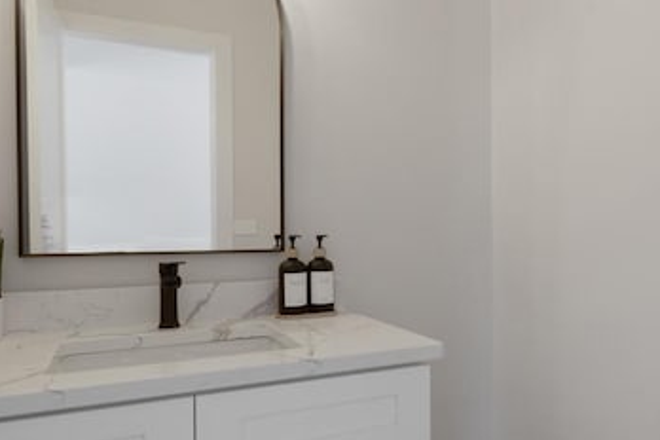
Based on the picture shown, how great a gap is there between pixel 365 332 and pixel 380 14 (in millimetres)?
1008

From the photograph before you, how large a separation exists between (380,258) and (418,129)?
435mm

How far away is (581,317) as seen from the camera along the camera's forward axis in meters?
1.51

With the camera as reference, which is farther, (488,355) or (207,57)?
(488,355)

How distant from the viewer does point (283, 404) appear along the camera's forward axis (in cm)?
107

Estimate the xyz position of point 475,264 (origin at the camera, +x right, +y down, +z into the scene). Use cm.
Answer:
(50, 15, 187)

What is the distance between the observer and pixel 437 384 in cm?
179

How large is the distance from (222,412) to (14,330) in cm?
65

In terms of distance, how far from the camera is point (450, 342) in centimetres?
183

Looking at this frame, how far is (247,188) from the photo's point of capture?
159 cm

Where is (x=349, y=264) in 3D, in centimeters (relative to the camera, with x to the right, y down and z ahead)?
(7, 14, 172)

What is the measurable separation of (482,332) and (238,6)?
1.27 m

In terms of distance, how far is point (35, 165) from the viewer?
4.62ft

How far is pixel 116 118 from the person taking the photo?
1.47 meters

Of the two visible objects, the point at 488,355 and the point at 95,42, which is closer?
the point at 95,42

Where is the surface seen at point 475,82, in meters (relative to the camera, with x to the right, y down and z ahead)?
(0.50, -0.47, 1.88)

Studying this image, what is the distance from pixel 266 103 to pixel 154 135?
311 mm

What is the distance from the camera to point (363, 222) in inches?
68.1

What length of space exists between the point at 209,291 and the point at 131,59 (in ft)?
2.04

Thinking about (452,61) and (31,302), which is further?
(452,61)

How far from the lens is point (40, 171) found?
1.42m
